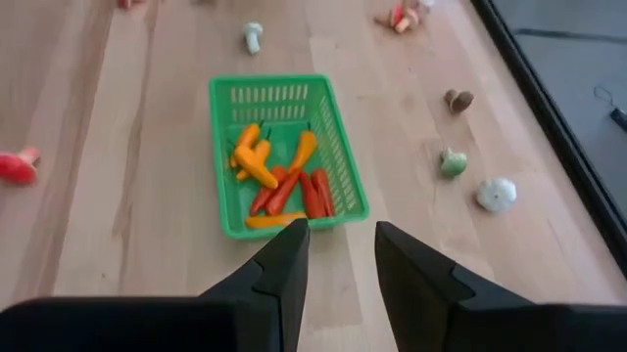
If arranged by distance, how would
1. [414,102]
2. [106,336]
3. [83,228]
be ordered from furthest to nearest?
[414,102], [83,228], [106,336]

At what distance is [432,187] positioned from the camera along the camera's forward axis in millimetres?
344

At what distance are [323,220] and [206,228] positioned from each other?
0.109 metres

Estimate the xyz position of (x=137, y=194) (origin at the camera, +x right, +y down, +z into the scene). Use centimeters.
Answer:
(-15.7, 1.4, 27.9)

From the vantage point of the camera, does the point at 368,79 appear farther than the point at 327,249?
Yes

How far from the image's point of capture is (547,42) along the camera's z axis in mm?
2129

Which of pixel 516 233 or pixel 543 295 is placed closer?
pixel 543 295

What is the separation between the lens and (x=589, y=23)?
2.338 m

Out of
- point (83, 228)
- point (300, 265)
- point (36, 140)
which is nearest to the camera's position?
point (300, 265)

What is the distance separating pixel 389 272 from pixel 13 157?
306mm

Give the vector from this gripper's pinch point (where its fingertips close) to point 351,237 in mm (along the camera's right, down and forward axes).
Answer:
(22, 37, 190)

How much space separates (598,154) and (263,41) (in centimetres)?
203.4

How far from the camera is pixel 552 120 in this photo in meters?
0.411

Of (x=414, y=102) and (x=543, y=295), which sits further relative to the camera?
(x=414, y=102)

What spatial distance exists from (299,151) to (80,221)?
0.196 meters

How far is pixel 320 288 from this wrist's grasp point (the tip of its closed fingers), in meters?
0.180

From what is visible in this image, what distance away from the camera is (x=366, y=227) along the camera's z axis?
307mm

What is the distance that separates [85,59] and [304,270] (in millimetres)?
378

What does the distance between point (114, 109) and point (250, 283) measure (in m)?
0.325

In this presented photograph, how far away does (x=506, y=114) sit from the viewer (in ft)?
1.384

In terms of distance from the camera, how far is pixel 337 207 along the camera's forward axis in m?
0.293

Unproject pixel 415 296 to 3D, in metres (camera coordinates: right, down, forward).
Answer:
(0.023, 0.028, 0.075)

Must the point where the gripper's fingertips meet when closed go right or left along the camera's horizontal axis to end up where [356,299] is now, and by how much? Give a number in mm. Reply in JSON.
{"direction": "right", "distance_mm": 23}

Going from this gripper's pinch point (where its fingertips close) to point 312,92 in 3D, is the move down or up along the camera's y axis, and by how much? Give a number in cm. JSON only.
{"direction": "up", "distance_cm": 10.4}

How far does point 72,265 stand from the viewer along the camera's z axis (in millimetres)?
243

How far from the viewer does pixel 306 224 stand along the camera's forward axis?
100 mm

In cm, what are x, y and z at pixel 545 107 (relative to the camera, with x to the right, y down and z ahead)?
(30.4, -9.4, 41.9)
